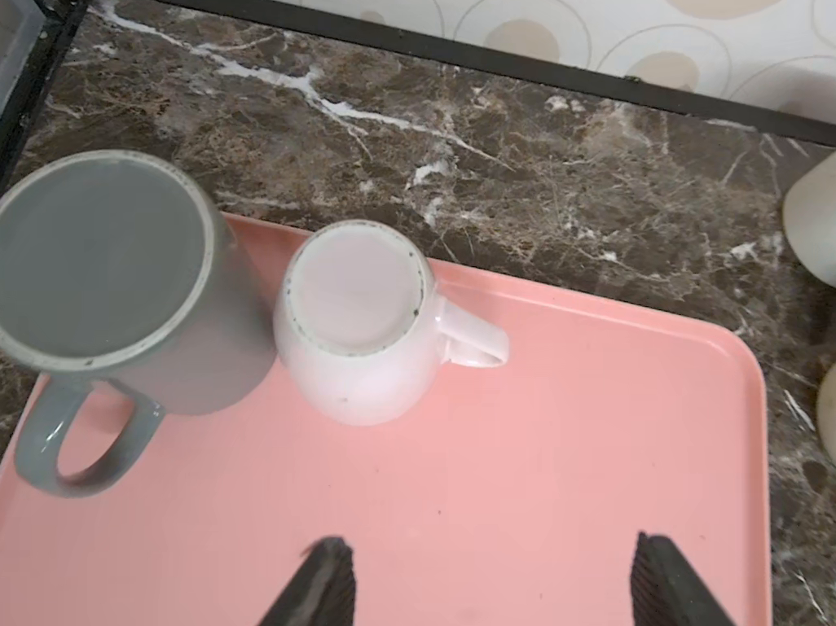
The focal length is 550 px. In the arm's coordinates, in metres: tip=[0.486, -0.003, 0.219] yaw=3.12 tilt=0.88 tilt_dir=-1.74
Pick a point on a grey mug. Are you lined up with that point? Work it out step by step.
Grey mug: pixel (99, 260)
Spot straight below the gripper: (422, 530)
Offset right in the image ~ -0.121 m
Offset up in the image ~ 0.084 m
Image right, in the arm's axes = (cos(yaw), sin(yaw)) = (cos(3.12), sin(3.12)) = (-1.000, 0.022)
Image up, in the arm's axes = (-sin(yaw), cos(yaw)) = (-0.022, -1.000)
Move = offset right * image right + offset up * image up = -0.121 * (-1.000, 0.022) + 0.084 * (-0.022, -1.000) = (0.119, -0.087) m
Target = tip + move = (0.486, -0.003) + (0.119, -0.087) = (0.605, -0.090) m
Distance to move = sqrt(0.119**2 + (-0.087)**2) = 0.147 m
Lined up (within 0.02 m)? 0.147 >= 0.02, so no
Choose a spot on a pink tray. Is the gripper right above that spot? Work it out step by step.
Pink tray: pixel (649, 378)
Spot straight below the gripper: (422, 530)
Offset right in the image ~ 0.131 m
Offset up in the image ~ 0.075 m
Image right, in the arm's axes = (cos(yaw), sin(yaw)) = (cos(3.12), sin(3.12)) = (-1.000, 0.022)
Image up, in the arm's axes = (-sin(yaw), cos(yaw)) = (-0.022, -1.000)
Move = offset right * image right + offset up * image up = 0.131 * (-1.000, 0.022) + 0.075 * (-0.022, -1.000) = (-0.133, -0.072) m
Target = tip + move = (0.486, -0.003) + (-0.133, -0.072) = (0.353, -0.075) m
Distance to move = sqrt((-0.133)**2 + (-0.072)**2) = 0.151 m
Lined up (within 0.02 m)? 0.151 >= 0.02, so no
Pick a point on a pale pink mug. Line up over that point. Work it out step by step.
Pale pink mug: pixel (352, 320)
Spot straight below the gripper: (422, 530)
Offset right in the image ~ -0.035 m
Offset up in the image ~ 0.071 m
Image right, in the arm's axes = (cos(yaw), sin(yaw)) = (cos(3.12), sin(3.12)) = (-1.000, 0.022)
Image up, in the arm's axes = (-sin(yaw), cos(yaw)) = (-0.022, -1.000)
Move = offset right * image right + offset up * image up = -0.035 * (-1.000, 0.022) + 0.071 * (-0.022, -1.000) = (0.033, -0.072) m
Target = tip + move = (0.486, -0.003) + (0.033, -0.072) = (0.519, -0.075) m
Distance to move = sqrt(0.033**2 + (-0.072)**2) = 0.079 m
Lined up already (within 0.02 m)? 0.079 >= 0.02, so no
